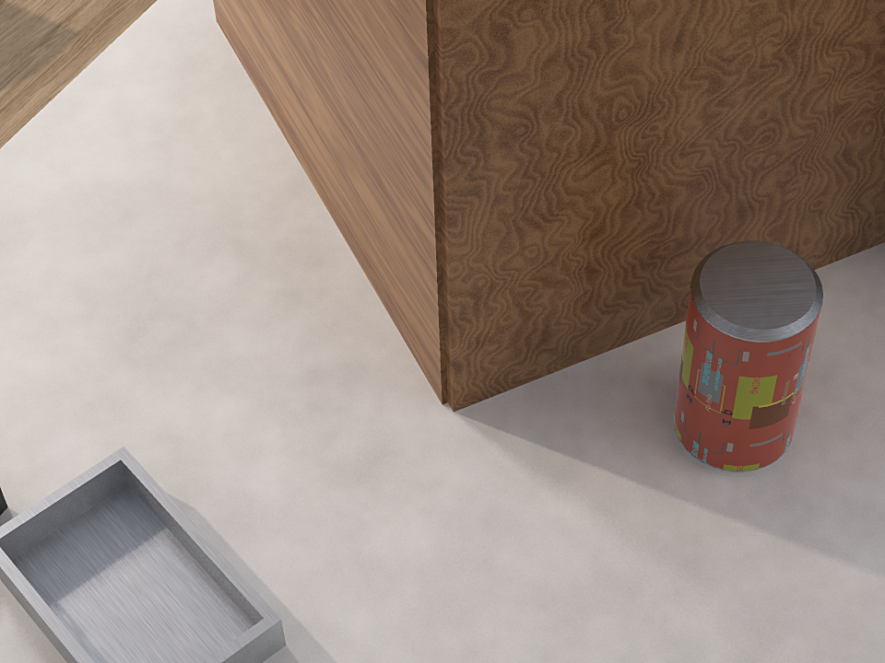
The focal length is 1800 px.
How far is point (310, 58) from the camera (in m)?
1.009
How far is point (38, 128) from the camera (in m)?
1.156
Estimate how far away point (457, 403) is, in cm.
100.2
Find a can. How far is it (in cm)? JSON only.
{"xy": [746, 354], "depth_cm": 89.3}
